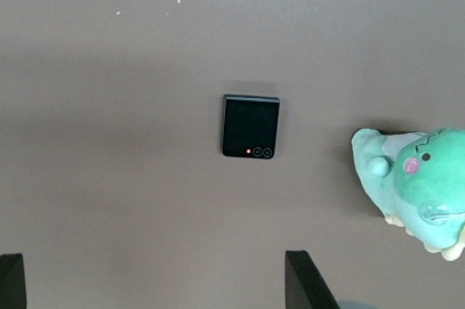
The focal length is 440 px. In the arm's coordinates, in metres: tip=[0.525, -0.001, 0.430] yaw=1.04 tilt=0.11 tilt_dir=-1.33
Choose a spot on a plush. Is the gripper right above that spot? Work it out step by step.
Plush: pixel (437, 184)
Spot straight below the gripper: (197, 83)
Offset right in the picture ≈ 0.238 m
Offset up in the picture ≈ -0.074 m
Picture right, in the arm's axes = (cos(yaw), sin(yaw)) = (cos(1.04), sin(1.04)) = (0.506, 0.862)
Picture up, in the arm's axes = (-sin(yaw), cos(yaw)) = (-0.862, 0.506)
Move = offset right × picture right + offset up × picture up = 0.238 × (0.506, 0.862) + (-0.074) × (-0.862, 0.506) = (0.184, 0.168) m
Target = tip + move = (0.525, -0.001) + (0.184, 0.168) = (0.709, 0.167) m
Length of the move = √(0.184² + 0.168²) = 0.249 m
Lined up (within 0.02 m)? 0.249 ≥ 0.02, so no
